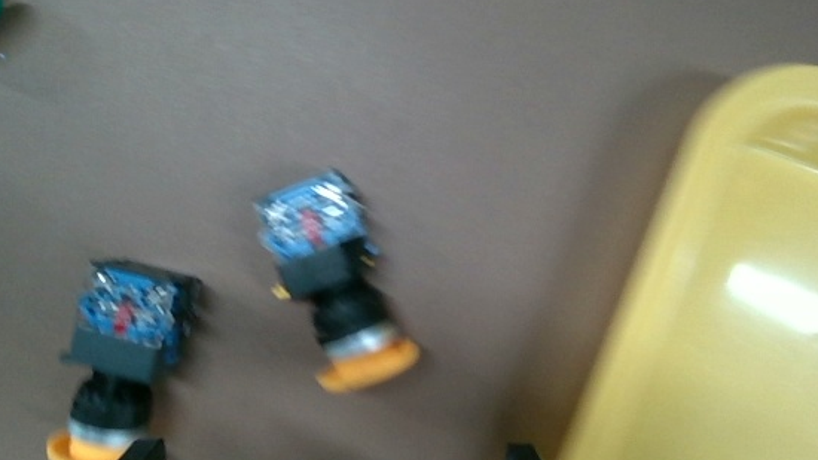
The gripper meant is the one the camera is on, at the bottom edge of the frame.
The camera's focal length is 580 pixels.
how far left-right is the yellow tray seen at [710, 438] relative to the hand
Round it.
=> right: 14 centimetres
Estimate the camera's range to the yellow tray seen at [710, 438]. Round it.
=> roughly 23 centimetres
